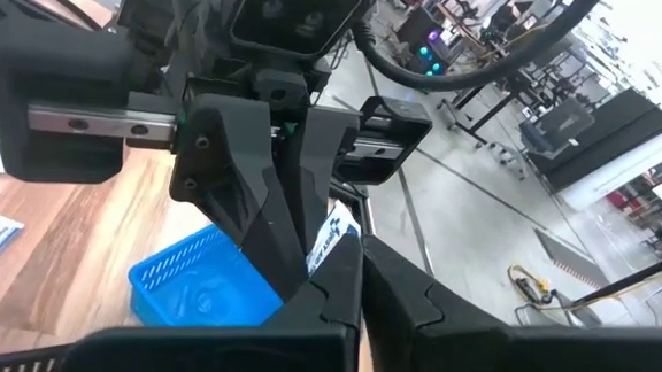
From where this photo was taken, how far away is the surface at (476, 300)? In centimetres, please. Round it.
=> 237
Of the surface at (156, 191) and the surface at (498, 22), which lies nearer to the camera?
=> surface at (156, 191)
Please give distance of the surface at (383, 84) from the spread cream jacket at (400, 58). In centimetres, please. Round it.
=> Not found.
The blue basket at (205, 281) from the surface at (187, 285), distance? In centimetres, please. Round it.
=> 2
